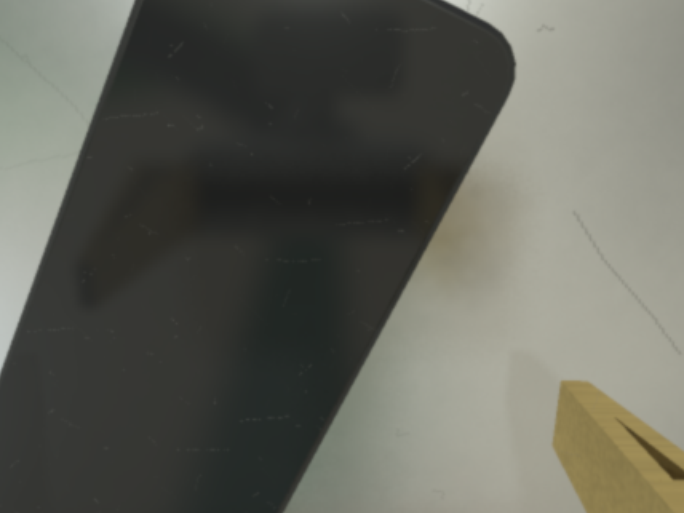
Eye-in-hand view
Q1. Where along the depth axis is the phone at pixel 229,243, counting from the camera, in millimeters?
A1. 123

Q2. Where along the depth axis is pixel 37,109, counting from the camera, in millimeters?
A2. 121

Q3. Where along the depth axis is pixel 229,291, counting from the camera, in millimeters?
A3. 126

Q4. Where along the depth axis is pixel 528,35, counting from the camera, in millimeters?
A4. 119

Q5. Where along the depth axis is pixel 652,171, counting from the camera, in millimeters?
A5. 128

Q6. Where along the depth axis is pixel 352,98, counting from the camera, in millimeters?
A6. 114

